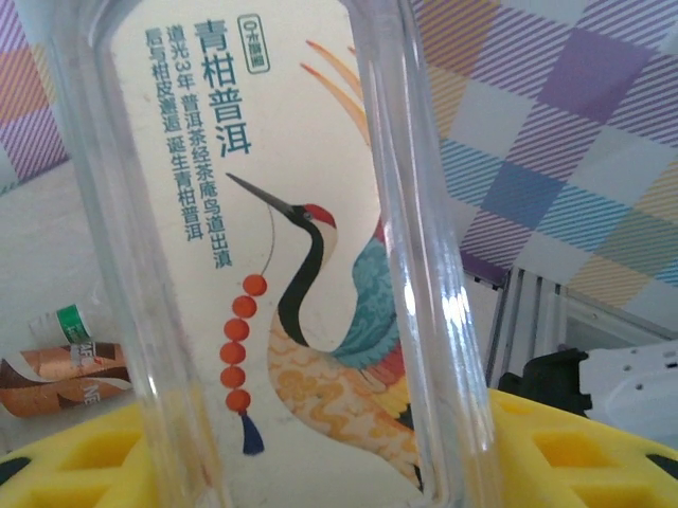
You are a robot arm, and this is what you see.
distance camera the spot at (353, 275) approx. 68 mm
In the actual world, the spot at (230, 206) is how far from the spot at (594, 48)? approx. 557 mm
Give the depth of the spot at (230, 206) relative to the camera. approx. 64 mm
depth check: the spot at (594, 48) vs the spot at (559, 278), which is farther the spot at (559, 278)
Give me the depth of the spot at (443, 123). approx. 588 mm
